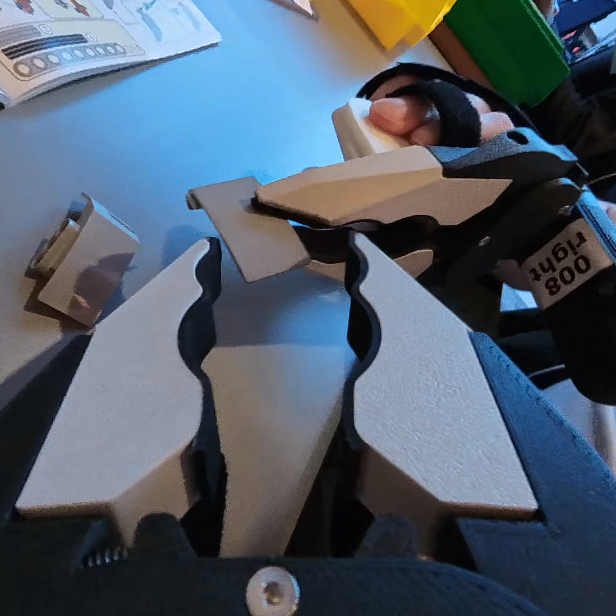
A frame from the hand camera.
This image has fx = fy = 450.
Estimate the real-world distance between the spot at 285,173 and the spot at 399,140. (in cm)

13.9 cm

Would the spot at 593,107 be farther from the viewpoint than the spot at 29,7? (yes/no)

Yes

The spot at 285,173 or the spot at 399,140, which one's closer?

The spot at 399,140

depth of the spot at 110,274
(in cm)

17.7 cm

